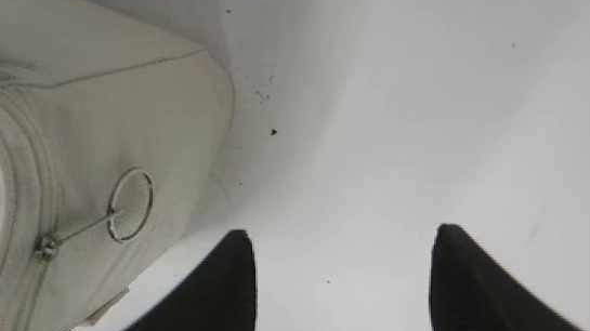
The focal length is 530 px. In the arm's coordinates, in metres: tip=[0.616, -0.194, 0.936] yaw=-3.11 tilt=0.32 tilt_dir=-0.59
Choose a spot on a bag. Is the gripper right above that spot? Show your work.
Bag: at (99, 115)
Going straight down, the gripper lands at: (415, 140)
Error right in the image ≈ -0.107 m
Error up in the image ≈ 0.022 m
Image right, in the arm's axes = (cos(yaw), sin(yaw)) = (cos(-3.11), sin(-3.11)) = (-1.000, -0.032)
Image up, in the arm's axes = (-sin(yaw), cos(yaw)) = (0.032, -1.000)
Move = error right × image right + error up × image up = -0.107 × (-1.000, -0.032) + 0.022 × (0.032, -1.000) = (0.108, -0.019) m
Target = tip + move = (0.616, -0.194) + (0.108, -0.019) = (0.724, -0.213) m
Length of the move = √(0.108² + (-0.019)²) = 0.110 m
Lined up (within 0.02 m)? 0.110 ≥ 0.02, so no
